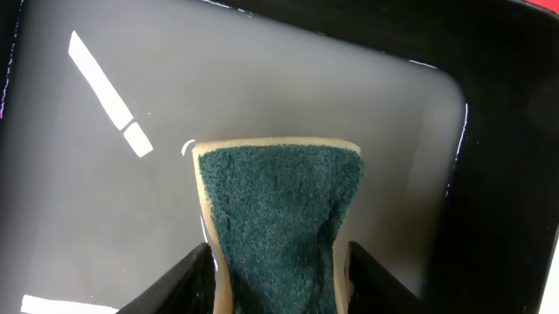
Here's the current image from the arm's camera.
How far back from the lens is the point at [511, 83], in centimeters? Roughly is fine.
10 cm, roughly.
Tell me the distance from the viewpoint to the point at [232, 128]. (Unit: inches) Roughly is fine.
It's 4 in away.
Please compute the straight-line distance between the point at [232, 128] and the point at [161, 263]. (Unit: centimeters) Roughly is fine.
~6 cm
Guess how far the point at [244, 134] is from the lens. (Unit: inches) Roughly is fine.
I'd estimate 4 in.
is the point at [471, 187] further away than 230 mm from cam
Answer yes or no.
no
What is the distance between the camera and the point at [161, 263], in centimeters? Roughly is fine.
I'd estimate 11 cm.
